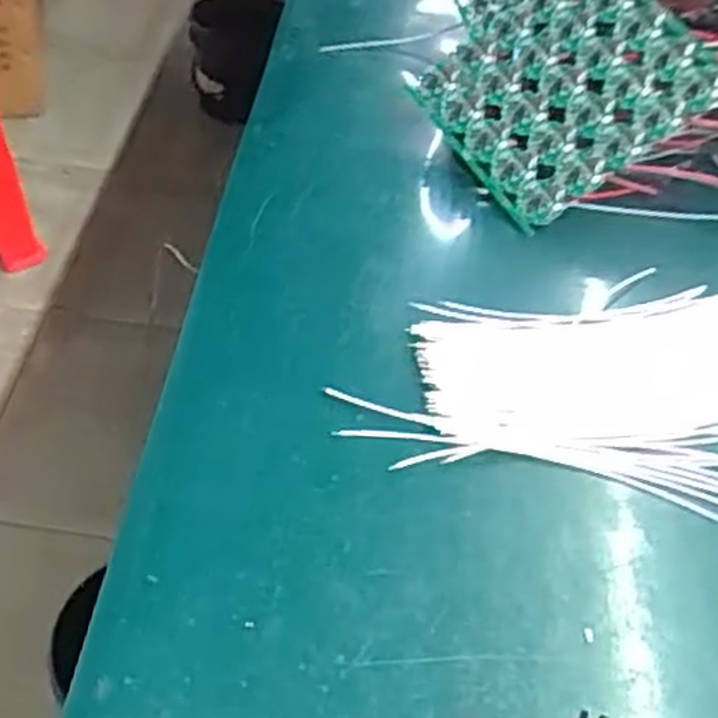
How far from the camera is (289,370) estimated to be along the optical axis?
383mm

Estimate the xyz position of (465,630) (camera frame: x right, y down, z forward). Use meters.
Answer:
(0.035, 0.089, 0.310)

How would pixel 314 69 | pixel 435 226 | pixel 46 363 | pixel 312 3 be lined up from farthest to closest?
pixel 46 363 > pixel 312 3 > pixel 314 69 > pixel 435 226

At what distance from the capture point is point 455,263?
1.465ft

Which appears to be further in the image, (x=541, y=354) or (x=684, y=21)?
(x=684, y=21)

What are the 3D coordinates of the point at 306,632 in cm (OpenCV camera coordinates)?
(-1.7, 8.8, 30.0)

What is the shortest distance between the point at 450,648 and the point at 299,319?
159mm

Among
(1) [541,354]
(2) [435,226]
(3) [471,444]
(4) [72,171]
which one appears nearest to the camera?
(3) [471,444]

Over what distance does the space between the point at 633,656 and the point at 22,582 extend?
926 mm

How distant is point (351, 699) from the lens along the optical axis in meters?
0.29

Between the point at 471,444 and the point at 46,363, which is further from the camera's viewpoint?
the point at 46,363

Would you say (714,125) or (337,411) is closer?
(337,411)

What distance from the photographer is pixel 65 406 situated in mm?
1250

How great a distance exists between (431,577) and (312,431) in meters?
0.07

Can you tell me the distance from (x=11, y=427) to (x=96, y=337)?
20.7 cm

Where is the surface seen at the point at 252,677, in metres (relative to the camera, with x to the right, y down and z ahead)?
(-0.033, 0.099, 0.287)

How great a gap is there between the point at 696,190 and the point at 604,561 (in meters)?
0.23

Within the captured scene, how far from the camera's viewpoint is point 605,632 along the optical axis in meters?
0.32

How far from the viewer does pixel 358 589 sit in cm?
31.4

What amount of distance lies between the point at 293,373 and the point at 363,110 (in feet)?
0.67

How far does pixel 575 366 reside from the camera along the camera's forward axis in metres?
0.41

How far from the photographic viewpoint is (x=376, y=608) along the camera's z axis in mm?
309

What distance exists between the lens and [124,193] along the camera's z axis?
4.921 feet
